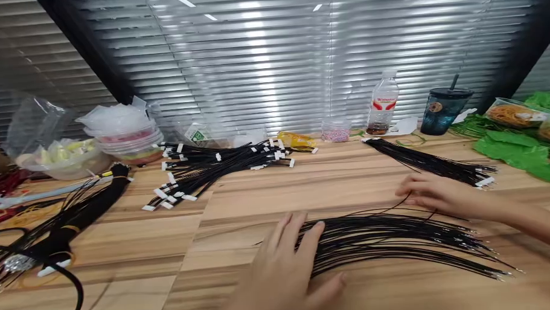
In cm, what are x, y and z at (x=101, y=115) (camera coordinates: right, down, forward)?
(-38.8, -12.1, 46.6)

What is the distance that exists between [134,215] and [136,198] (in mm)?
61

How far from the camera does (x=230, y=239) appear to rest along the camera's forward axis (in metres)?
0.290

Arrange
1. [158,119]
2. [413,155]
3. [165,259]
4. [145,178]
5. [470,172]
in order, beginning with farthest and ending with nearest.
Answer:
[158,119], [145,178], [413,155], [470,172], [165,259]

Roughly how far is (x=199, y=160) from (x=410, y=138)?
0.568m

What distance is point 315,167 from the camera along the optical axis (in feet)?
1.377

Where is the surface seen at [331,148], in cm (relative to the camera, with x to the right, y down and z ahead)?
(15.4, -2.3, 49.7)

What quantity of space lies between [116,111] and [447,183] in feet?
2.243

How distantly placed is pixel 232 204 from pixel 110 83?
492mm

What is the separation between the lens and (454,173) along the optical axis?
337 mm

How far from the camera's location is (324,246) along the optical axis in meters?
0.256

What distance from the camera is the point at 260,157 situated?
18.48 inches

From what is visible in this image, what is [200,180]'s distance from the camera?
0.434m

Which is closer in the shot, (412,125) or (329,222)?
(329,222)

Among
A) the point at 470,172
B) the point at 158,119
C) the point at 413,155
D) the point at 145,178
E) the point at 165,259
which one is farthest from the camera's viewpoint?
the point at 158,119

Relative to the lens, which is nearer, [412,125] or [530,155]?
[530,155]

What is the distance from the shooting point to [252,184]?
39.5cm

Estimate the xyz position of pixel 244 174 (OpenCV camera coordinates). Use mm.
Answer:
(-65, 58, 433)

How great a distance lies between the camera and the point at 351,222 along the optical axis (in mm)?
279

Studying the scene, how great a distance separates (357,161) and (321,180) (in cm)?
11.6

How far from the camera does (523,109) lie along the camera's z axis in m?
0.421

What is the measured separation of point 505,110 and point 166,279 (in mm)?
858
